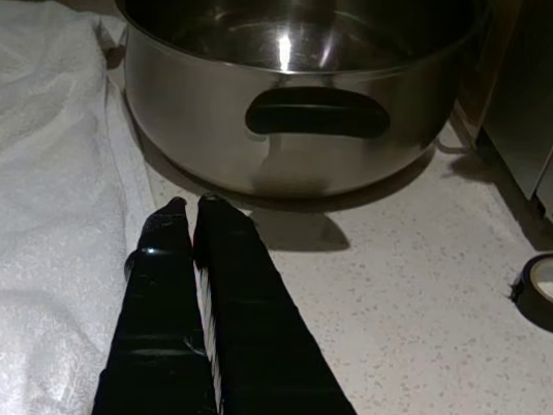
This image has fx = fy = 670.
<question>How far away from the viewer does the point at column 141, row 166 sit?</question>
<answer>The camera sees the point at column 141, row 166 at a depth of 48.9 cm.</answer>
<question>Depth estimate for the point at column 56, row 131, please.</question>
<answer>The camera is separated from the point at column 56, row 131 by 50.7 cm.</answer>
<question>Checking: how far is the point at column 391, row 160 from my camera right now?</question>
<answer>The point at column 391, row 160 sits 45.3 cm from the camera.</answer>
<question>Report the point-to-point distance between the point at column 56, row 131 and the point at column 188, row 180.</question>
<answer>As the crow flies, the point at column 56, row 131 to the point at column 188, row 180 is 11.8 cm.</answer>
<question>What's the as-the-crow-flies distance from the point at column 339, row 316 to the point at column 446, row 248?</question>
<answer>The point at column 446, row 248 lies at a distance from the point at column 339, row 316 of about 9.5 cm.</answer>
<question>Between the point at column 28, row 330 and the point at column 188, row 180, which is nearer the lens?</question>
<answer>Between the point at column 28, row 330 and the point at column 188, row 180, the nearer to the camera turns out to be the point at column 28, row 330.</answer>
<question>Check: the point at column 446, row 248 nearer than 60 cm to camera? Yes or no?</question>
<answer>Yes</answer>
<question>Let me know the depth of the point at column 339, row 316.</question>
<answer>The point at column 339, row 316 sits 40.4 cm from the camera.</answer>
